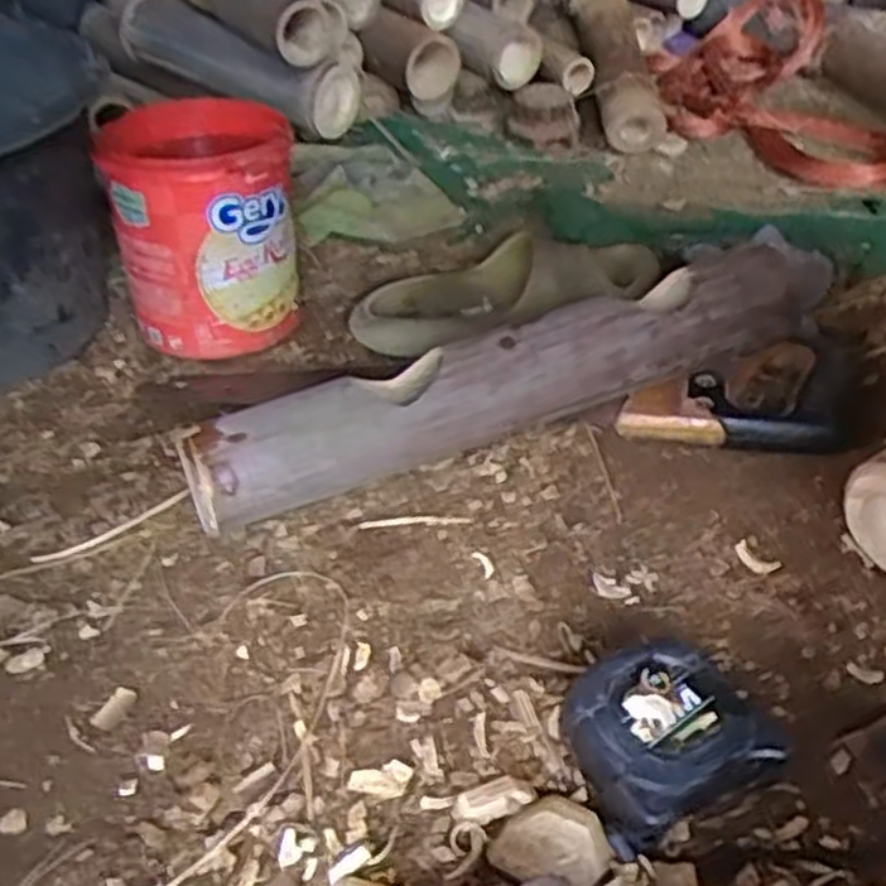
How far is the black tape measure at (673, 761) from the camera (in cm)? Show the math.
Edges: (608, 836), (780, 728)
True span: about 9.5 cm
Span in pixels = sqrt((780 - 608)^2 + (836 - 728)^2) = 203 px
Focal length: about 950 px
Depth = focal length * true span / span in pixels = 950 * 9.5 / 203 = 44.5 cm
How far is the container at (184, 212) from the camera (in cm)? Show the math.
Edges: (196, 98), (196, 360)
True span: about 20.2 cm
Span in pixels = 360 - 98 = 262 px
Depth = focal length * true span / span in pixels = 950 * 20.2 / 262 = 73.2 cm
